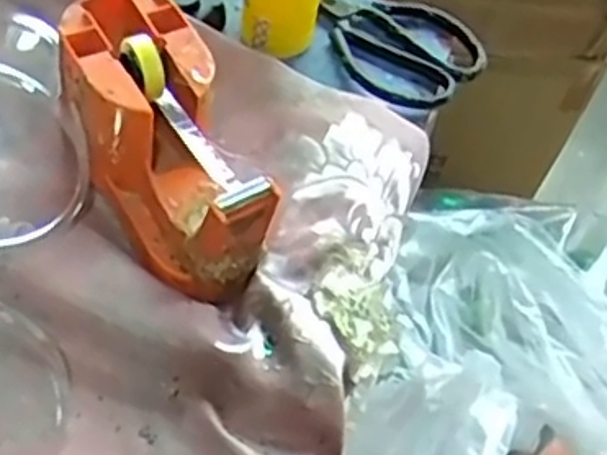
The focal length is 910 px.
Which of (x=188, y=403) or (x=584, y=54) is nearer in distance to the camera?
(x=188, y=403)

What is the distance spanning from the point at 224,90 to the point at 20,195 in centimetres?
14.9

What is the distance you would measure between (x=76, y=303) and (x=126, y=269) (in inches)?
1.33

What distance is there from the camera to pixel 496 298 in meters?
0.913

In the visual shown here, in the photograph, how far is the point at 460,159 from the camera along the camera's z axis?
123.7cm

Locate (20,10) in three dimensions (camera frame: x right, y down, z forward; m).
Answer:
(-0.199, -0.153, 0.625)

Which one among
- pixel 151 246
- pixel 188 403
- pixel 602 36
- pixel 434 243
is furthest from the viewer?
pixel 602 36

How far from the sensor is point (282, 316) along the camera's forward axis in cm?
47.8

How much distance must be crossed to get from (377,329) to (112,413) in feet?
0.483

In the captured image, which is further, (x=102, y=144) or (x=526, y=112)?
(x=526, y=112)

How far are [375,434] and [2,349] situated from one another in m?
0.295

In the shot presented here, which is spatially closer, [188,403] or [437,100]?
[188,403]

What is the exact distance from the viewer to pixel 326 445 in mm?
460

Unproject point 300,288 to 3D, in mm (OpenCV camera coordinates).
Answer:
(-2, 33, 486)

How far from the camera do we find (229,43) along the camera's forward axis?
0.594m

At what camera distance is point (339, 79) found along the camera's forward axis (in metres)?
0.615

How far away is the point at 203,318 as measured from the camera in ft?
1.557

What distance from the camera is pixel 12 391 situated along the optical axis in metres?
0.455

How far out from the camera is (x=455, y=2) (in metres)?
1.072

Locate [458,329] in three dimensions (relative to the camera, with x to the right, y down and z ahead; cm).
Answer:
(14.8, 9.8, 88.5)

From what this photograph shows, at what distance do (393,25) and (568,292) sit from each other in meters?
0.372

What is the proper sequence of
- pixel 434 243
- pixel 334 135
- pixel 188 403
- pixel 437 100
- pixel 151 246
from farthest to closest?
1. pixel 434 243
2. pixel 437 100
3. pixel 334 135
4. pixel 151 246
5. pixel 188 403

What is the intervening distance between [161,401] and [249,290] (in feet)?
0.251
